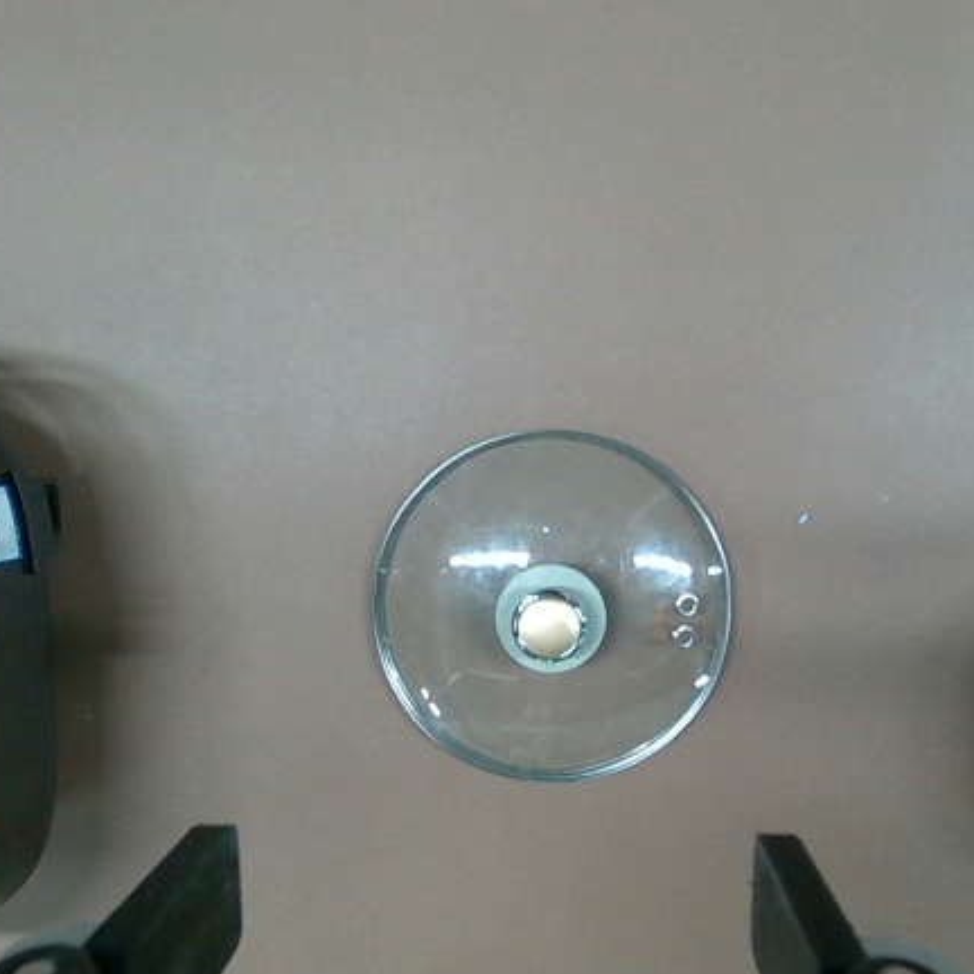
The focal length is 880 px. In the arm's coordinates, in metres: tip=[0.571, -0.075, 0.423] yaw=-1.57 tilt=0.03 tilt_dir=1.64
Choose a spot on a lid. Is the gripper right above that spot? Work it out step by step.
Lid: pixel (553, 580)
Where the gripper would land: (556, 598)
Gap right in the image ~ -0.003 m
Gap up in the image ~ 0.009 m
Image right, in the arm's axes = (cos(yaw), sin(yaw)) = (cos(-1.57), sin(-1.57)) = (0.001, -1.000)
Image up, in the arm's axes = (-sin(yaw), cos(yaw)) = (1.000, 0.001)
Move = gap right * image right + gap up * image up = -0.003 * (0.001, -1.000) + 0.009 * (1.000, 0.001) = (0.009, 0.003) m
New position = tip + move = (0.571, -0.075) + (0.009, 0.003) = (0.580, -0.072) m
Distance to move = sqrt(0.009**2 + 0.003**2) = 0.009 m
Lined up (within 0.02 m)? 0.009 < 0.02, so yes
